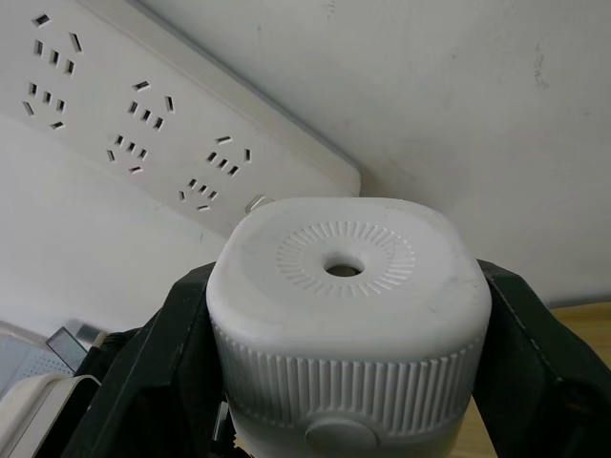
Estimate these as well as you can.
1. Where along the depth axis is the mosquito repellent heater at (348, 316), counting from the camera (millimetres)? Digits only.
63
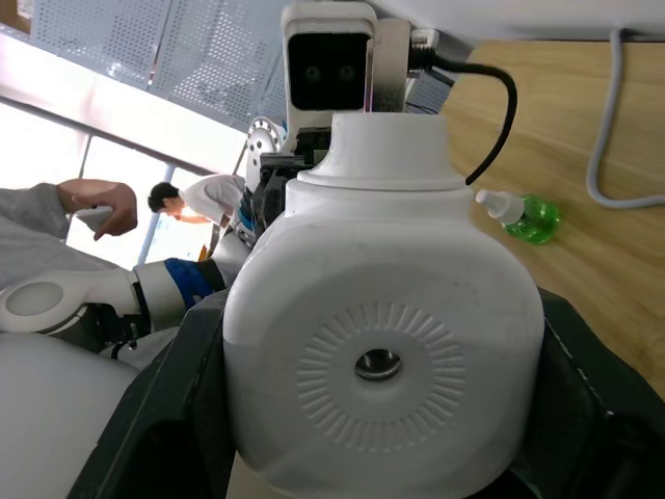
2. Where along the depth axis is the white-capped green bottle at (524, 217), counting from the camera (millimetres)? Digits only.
369
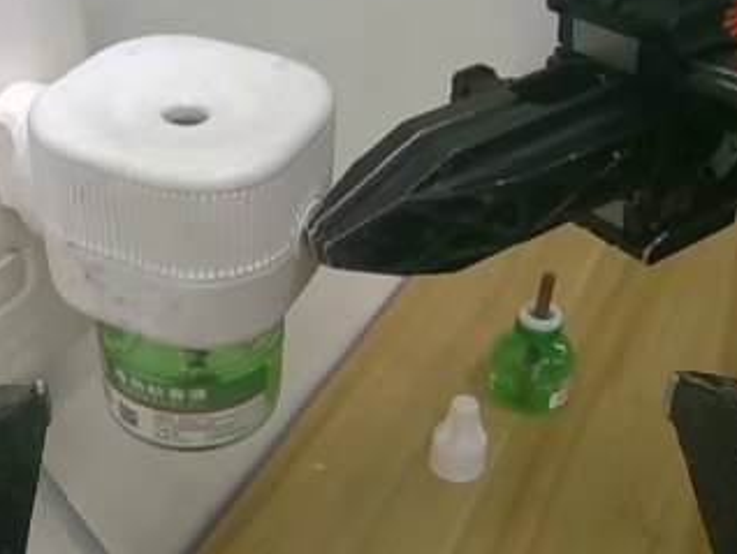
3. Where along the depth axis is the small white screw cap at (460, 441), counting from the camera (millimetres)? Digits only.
441
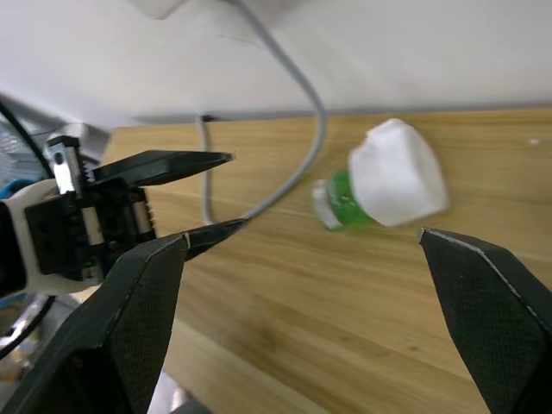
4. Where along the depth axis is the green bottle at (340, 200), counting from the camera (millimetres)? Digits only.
260
